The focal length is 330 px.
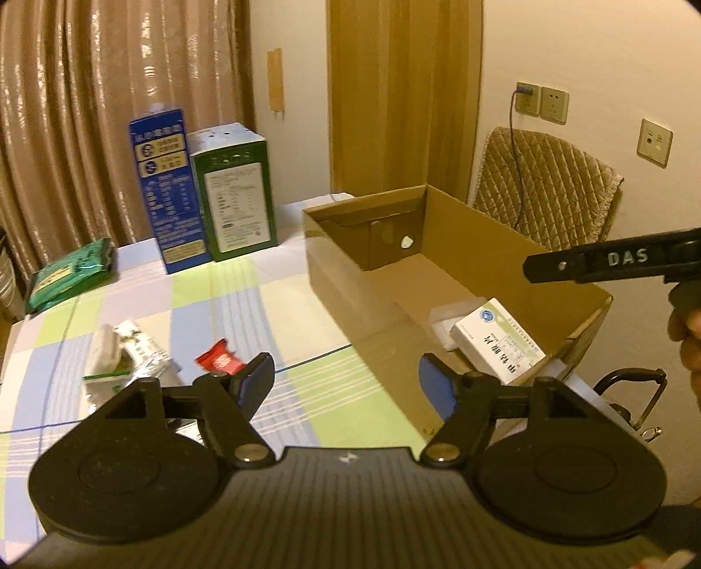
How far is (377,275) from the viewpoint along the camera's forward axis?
50.4 cm

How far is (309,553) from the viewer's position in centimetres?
3.6

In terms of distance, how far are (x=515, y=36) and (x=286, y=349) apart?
36.96 inches

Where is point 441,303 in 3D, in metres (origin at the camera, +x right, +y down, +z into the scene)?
(0.132, 0.033, 0.449)

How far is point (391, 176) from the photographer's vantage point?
822 mm

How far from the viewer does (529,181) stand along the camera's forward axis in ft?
2.348

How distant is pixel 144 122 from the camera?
0.365m

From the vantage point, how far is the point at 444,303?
1.480 ft

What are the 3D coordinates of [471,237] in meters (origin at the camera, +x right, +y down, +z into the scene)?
(0.172, -0.060, 0.431)

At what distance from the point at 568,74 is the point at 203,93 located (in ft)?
4.229

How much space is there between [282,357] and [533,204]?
2.322 feet

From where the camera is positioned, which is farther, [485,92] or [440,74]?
[485,92]

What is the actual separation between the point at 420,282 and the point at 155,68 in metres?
1.320

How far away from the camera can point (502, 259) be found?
0.389 meters

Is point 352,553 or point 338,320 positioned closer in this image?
point 352,553

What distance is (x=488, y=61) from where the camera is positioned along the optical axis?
72.9cm

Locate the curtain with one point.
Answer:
(88, 110)

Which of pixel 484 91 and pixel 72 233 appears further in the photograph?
pixel 72 233

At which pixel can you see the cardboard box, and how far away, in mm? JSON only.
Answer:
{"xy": [351, 280], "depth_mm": 322}
